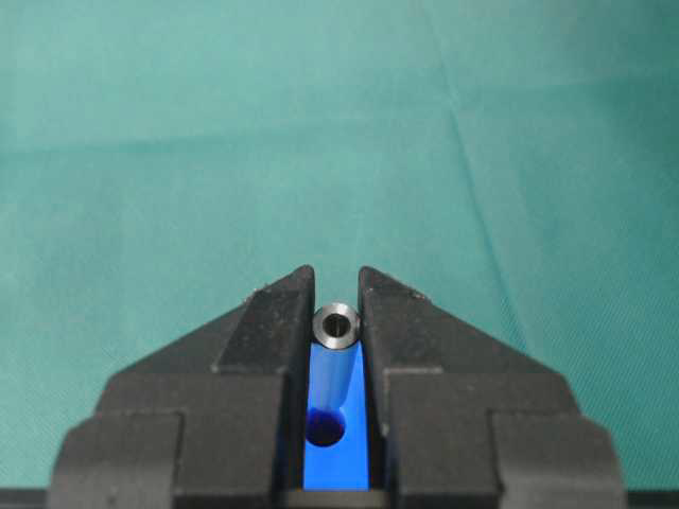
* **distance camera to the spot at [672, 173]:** 31.8 cm.
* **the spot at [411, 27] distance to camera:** 37.0 cm.
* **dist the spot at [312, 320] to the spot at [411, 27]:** 27.1 cm.
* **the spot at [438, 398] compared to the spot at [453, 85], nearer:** The spot at [438, 398].
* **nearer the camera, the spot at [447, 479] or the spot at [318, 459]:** The spot at [447, 479].
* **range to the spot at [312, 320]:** 14.3 cm.
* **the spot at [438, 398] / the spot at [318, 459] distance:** 12.7 cm.
